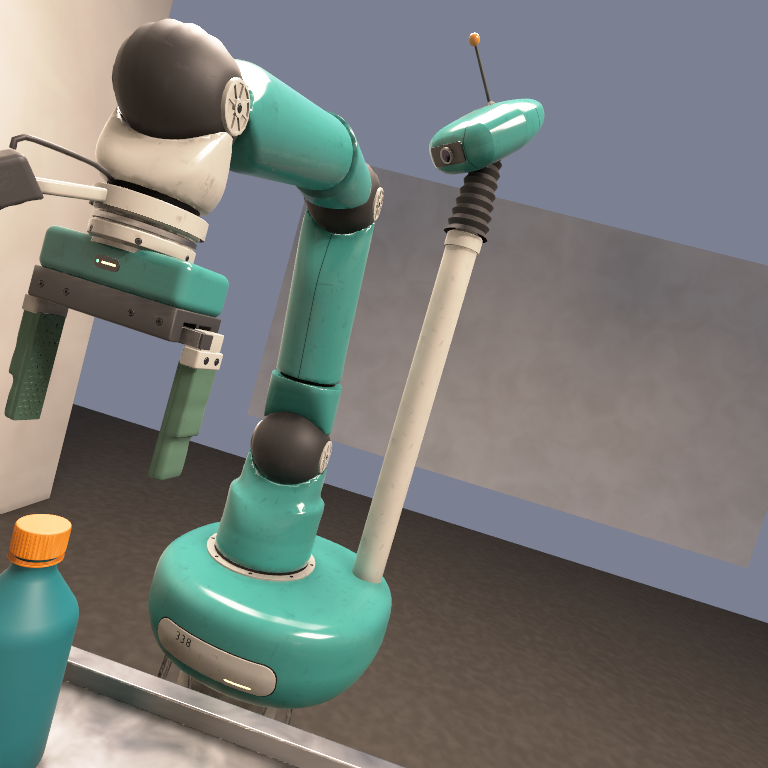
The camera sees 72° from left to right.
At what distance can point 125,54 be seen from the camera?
300 millimetres

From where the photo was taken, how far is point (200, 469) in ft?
12.55

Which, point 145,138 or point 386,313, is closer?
point 145,138

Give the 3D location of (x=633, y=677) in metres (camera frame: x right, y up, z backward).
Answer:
(1.221, -1.436, -2.572)

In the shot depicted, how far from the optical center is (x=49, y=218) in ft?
7.19

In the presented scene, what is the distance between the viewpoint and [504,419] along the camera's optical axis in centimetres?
599.4

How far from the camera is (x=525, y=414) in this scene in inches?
234.89

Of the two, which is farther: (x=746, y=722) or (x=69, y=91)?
(x=746, y=722)

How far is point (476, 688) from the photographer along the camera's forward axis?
2.11m

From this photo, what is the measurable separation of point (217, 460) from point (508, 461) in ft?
10.87

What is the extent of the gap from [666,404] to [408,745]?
17.017ft

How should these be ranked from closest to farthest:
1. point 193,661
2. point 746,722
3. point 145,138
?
point 145,138 < point 193,661 < point 746,722

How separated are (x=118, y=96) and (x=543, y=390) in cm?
595.8

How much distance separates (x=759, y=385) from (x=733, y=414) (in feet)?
1.34

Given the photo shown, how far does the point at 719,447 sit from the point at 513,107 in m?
6.18

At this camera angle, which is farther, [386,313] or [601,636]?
[386,313]

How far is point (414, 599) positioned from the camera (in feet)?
8.97

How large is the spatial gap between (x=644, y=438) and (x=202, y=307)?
630.6 centimetres

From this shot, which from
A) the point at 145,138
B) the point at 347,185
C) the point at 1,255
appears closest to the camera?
the point at 145,138

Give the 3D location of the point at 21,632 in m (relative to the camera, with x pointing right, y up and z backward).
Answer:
(-0.224, -0.153, -0.324)

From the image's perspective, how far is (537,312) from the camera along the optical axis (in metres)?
5.92

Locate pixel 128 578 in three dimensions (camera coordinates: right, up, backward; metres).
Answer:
(-1.061, -0.808, -2.183)

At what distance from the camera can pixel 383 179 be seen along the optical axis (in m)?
6.06
